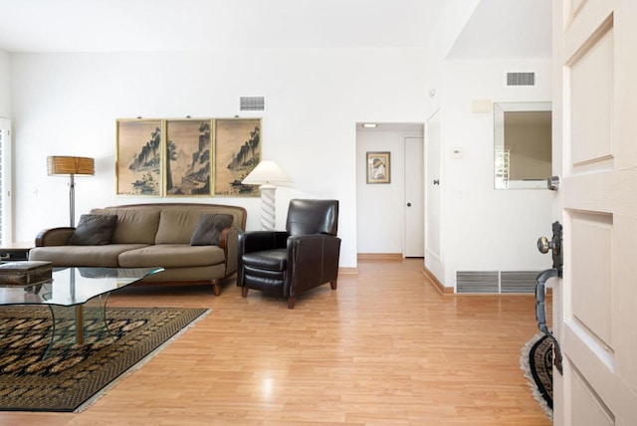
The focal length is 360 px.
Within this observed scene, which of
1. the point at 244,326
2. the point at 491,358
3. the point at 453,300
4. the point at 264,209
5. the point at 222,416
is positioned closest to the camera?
the point at 222,416

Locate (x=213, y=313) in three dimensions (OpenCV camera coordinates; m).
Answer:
(-0.90, 0.86, 3.13)

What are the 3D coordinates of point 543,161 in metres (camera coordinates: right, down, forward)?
(2.25, -0.51, 3.64)

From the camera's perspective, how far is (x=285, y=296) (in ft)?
10.6

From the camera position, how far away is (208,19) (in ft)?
12.9

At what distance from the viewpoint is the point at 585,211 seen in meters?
0.78

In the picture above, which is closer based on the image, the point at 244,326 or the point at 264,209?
the point at 244,326

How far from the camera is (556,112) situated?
0.95 metres

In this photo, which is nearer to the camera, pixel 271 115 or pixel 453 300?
pixel 453 300

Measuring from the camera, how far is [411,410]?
166 cm

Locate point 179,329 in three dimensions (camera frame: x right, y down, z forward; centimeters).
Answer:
(-103, 87, 271)

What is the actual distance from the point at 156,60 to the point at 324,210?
309cm

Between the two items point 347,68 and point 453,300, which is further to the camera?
point 347,68

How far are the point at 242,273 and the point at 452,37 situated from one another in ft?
9.67

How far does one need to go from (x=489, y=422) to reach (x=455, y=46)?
120 inches

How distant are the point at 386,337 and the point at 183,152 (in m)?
3.59

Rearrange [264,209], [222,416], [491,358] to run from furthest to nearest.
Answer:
[264,209]
[491,358]
[222,416]

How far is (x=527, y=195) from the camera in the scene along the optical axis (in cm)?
370

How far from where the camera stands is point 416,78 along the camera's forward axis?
466 centimetres

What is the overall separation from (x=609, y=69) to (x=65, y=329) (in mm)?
3078

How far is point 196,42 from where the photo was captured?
452 cm

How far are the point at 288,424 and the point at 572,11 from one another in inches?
67.6

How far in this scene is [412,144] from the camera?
596cm
